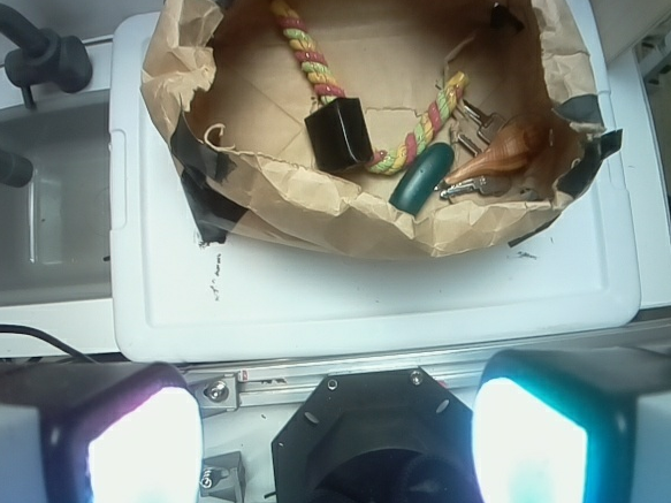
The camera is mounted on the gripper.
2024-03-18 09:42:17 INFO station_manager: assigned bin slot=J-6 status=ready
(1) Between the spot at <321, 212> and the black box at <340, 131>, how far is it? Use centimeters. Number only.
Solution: 9
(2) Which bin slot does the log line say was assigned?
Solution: The log line says bin slot J-6 was assigned.
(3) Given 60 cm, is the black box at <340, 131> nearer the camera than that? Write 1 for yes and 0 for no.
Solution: 1
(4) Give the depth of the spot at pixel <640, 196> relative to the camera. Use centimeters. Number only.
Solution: 31
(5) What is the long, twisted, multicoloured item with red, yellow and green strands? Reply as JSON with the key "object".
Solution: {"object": "rope"}
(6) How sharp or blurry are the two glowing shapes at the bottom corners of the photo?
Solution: Blurry and overexposed
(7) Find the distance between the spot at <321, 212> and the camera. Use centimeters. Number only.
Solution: 19
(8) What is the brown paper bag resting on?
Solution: The brown paper bag is resting on a white plastic lid or tray.
